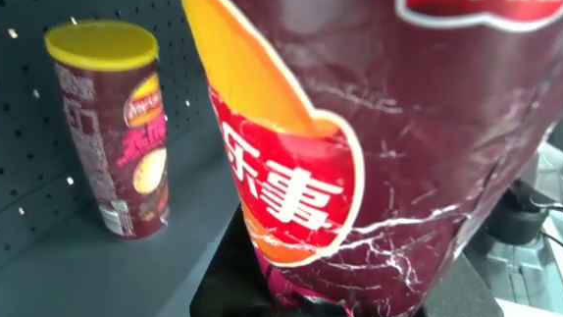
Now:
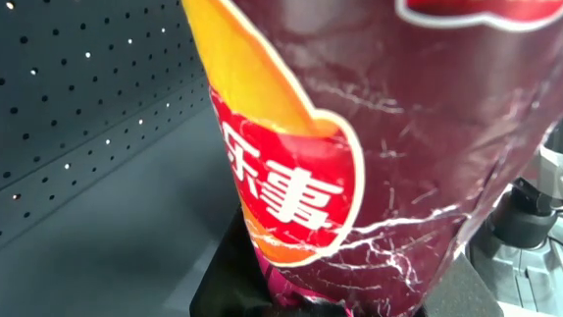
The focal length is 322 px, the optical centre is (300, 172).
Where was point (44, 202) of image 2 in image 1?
[49, 217]
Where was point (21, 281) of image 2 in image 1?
[28, 291]
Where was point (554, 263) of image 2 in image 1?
[548, 259]
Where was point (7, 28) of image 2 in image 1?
[8, 59]
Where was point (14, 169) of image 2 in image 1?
[19, 187]
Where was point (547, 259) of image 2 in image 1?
[541, 255]
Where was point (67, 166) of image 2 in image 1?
[69, 182]
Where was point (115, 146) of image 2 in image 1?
hidden
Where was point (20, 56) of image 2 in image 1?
[21, 83]
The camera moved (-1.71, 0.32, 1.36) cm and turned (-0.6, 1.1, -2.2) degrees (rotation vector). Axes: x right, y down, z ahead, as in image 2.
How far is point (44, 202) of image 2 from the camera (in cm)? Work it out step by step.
In image 1: (49, 217)
Lens distortion: small
Corrected for the turn = (49, 217) rotated by (0.6, -1.1, 2.2) degrees = (38, 204)
Disparity in x = 38 - 44 = -6 px, too small to triangulate
Depth by eye ≈ 27.6 cm
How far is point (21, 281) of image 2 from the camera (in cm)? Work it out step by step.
In image 1: (28, 291)
Lens distortion: small
Corrected for the turn = (28, 291) rotated by (0.6, -1.1, 2.2) degrees = (14, 278)
Disparity in x = 14 - 21 = -7 px, too small to triangulate
Depth by eye ≈ 24.2 cm
